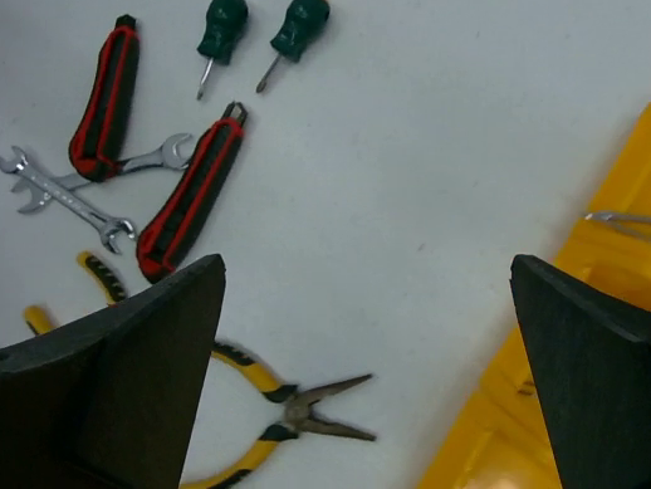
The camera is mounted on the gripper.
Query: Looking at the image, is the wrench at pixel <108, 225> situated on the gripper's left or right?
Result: left
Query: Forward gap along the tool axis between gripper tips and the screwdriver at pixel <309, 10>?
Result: 0.302 m
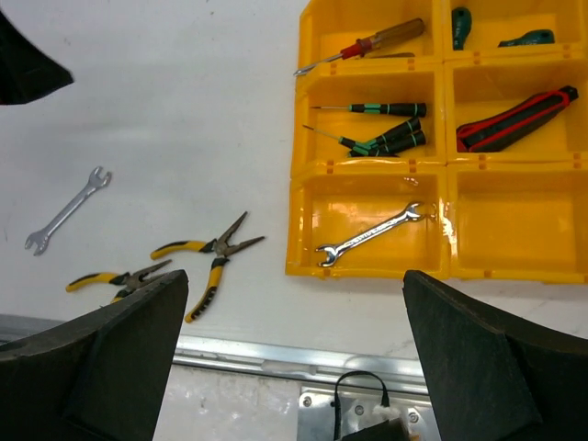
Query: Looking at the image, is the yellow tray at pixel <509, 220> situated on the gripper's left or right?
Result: right
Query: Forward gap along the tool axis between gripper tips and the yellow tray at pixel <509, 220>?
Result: 0.202 m
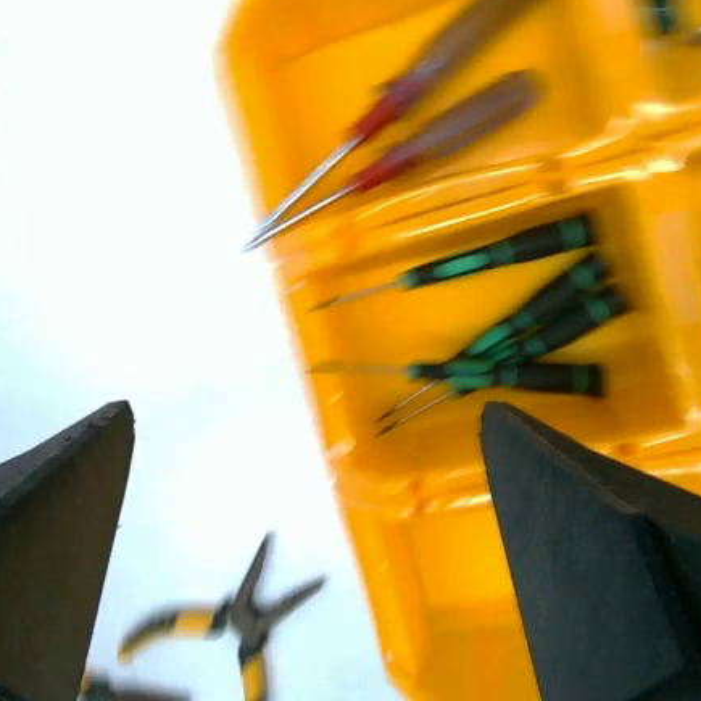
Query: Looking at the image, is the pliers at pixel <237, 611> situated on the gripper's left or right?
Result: left
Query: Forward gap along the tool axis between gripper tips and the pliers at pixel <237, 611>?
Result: 0.047 m
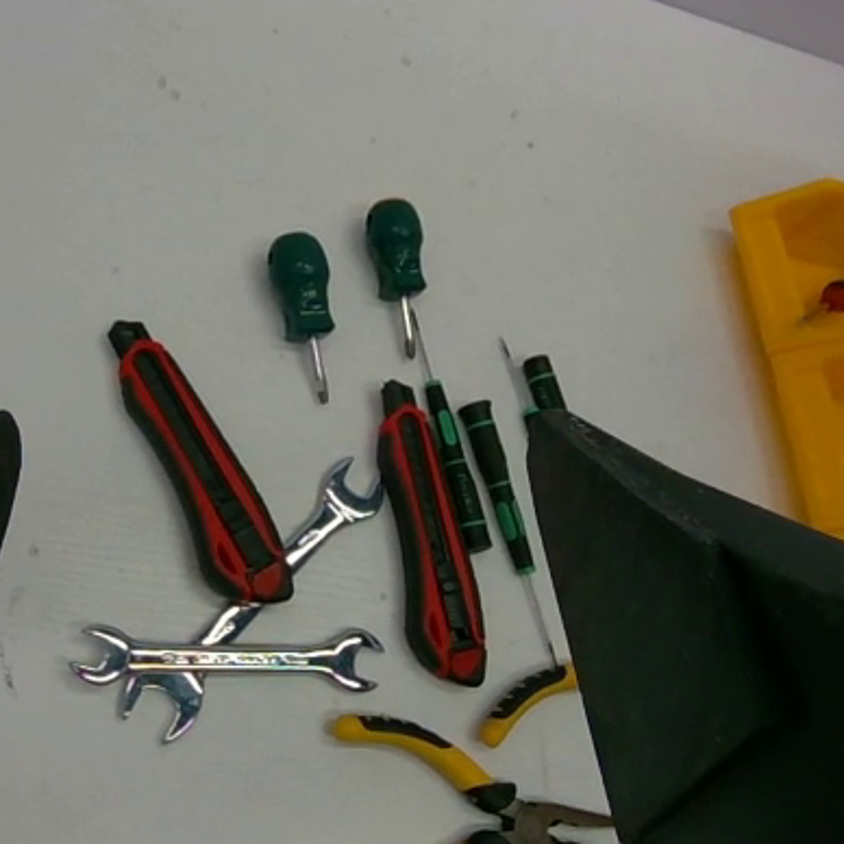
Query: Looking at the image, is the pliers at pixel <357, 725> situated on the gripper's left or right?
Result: right
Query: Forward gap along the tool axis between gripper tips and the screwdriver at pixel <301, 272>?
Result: 0.236 m
